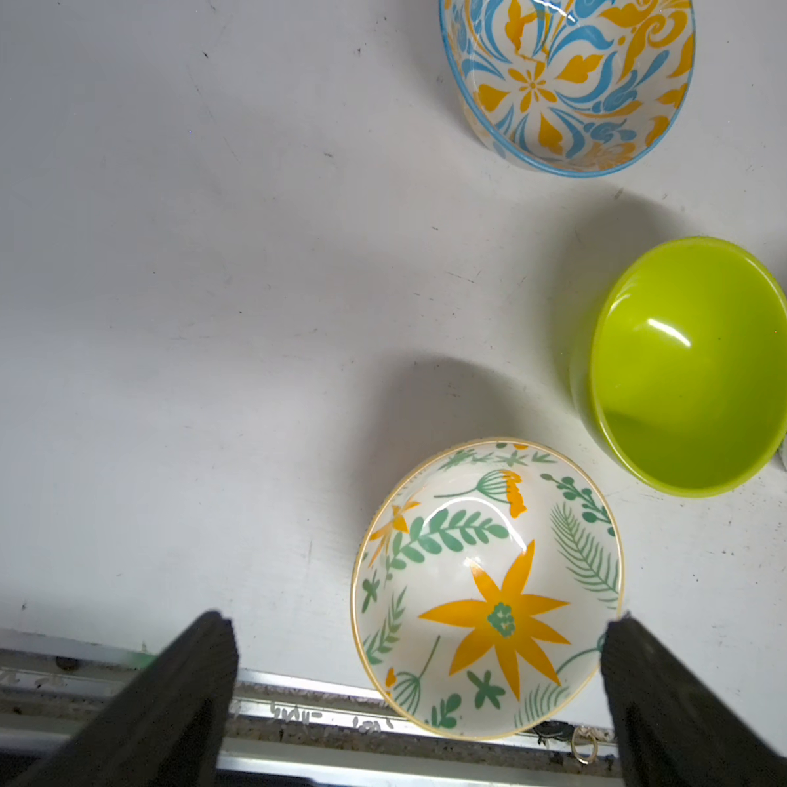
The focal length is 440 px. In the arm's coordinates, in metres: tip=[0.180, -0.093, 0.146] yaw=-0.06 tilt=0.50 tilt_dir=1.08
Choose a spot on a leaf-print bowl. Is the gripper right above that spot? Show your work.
Leaf-print bowl: pixel (490, 561)
Going straight down, the gripper lands at: (379, 516)
Error right in the image ≈ 0.062 m
Error up in the image ≈ -0.038 m
Image right, in the arm's axes = (cos(yaw), sin(yaw)) = (cos(-0.06), sin(-0.06)) = (0.998, -0.060)
Image up, in the arm's axes = (-sin(yaw), cos(yaw)) = (0.060, 0.998)
Move = error right × image right + error up × image up = 0.062 × (0.998, -0.060) + (-0.038) × (0.060, 0.998) = (0.060, -0.042) m
Target = tip + move = (0.180, -0.093) + (0.060, -0.042) = (0.240, -0.135) m
Length of the move = √(0.060² + (-0.042)²) = 0.073 m
Lined up (within 0.02 m)? 0.073 ≥ 0.02, so no
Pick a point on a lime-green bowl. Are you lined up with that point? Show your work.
Lime-green bowl: pixel (695, 359)
Going straight down, the gripper lands at: (379, 516)
Error right in the image ≈ 0.175 m
Error up in the image ≈ 0.061 m
Image right, in the arm's axes = (cos(yaw), sin(yaw)) = (cos(-0.06), sin(-0.06)) = (0.998, -0.060)
Image up, in the arm's axes = (-sin(yaw), cos(yaw)) = (0.060, 0.998)
Move = error right × image right + error up × image up = 0.175 × (0.998, -0.060) + 0.061 × (0.060, 0.998) = (0.178, 0.050) m
Target = tip + move = (0.180, -0.093) + (0.178, 0.050) = (0.358, -0.043) m
Length of the move = √(0.178² + 0.050²) = 0.185 m
Lined up (within 0.02 m)? 0.185 ≥ 0.02, so no
